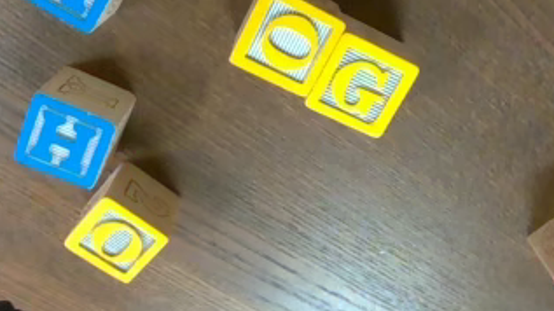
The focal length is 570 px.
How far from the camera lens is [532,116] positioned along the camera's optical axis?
0.765ft

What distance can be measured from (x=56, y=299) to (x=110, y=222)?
82mm

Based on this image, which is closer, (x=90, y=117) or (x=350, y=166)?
(x=90, y=117)

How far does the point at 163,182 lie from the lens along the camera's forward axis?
0.821ft

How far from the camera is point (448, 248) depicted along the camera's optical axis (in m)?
0.26

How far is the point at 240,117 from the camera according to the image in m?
0.24

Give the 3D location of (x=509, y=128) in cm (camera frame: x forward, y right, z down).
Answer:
(23.6, 9.9, -1.2)

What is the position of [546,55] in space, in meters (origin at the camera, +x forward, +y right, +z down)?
(0.222, 0.109, -0.041)

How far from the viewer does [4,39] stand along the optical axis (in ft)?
0.74

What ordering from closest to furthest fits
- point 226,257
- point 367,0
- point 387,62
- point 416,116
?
point 387,62 → point 367,0 → point 416,116 → point 226,257

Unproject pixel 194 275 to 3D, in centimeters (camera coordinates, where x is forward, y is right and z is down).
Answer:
(27.2, -3.8, 5.6)

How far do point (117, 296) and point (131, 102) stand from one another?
0.10m

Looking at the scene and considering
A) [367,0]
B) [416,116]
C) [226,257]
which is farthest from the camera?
[226,257]

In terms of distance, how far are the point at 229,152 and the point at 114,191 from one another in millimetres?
49

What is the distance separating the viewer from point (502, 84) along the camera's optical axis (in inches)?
8.96

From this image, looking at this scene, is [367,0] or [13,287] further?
[13,287]

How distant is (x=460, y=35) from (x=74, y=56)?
0.15 m

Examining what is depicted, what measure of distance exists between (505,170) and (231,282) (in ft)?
0.45

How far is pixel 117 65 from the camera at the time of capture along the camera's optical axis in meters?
0.23

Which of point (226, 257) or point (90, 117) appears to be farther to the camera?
point (226, 257)

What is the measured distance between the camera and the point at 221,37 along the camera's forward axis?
0.22 m

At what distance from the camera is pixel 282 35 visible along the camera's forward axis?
0.622ft

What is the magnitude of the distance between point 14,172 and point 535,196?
229mm
